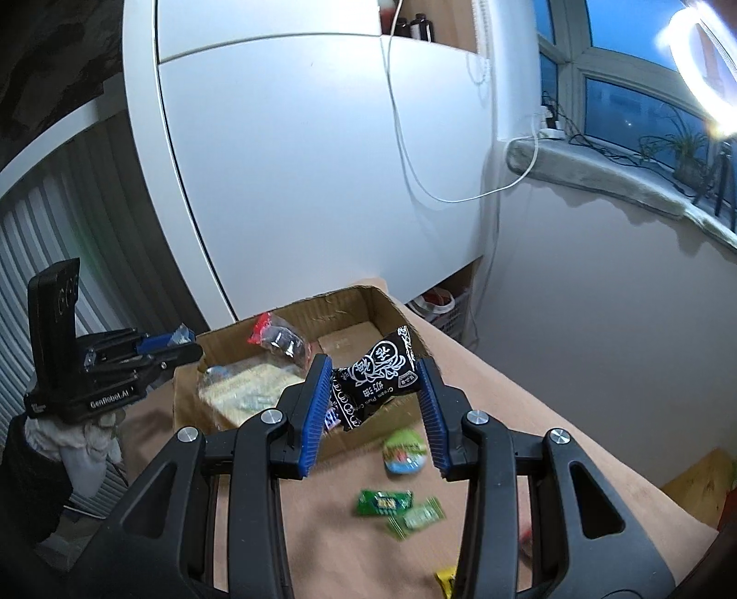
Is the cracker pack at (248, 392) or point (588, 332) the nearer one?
the cracker pack at (248, 392)
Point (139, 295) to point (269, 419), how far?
47.3 cm
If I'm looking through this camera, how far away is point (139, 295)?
37.0 cm
